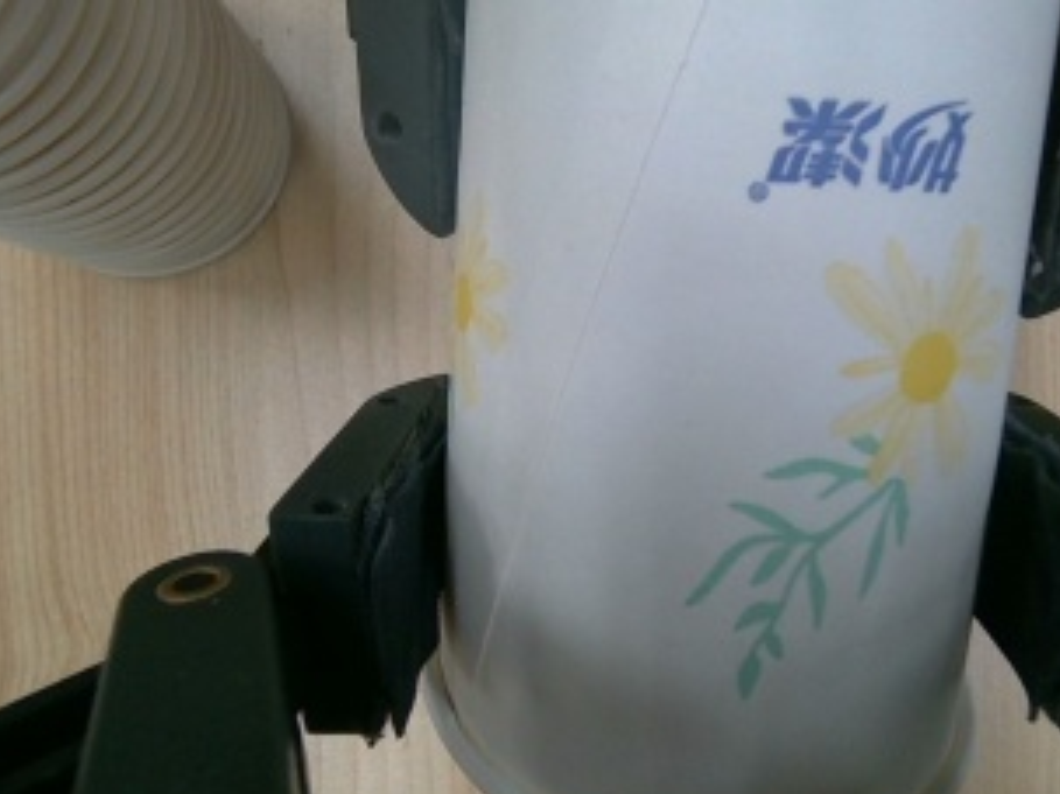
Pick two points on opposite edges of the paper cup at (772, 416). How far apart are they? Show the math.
Actual size ≈ 4.5 cm
Opposite edges: (454, 398), (999, 429)
Apparent size = √((999 - 454)² + (429 - 398)²) = 546 px
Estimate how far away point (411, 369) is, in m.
0.193
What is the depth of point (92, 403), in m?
0.188
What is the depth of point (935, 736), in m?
0.067
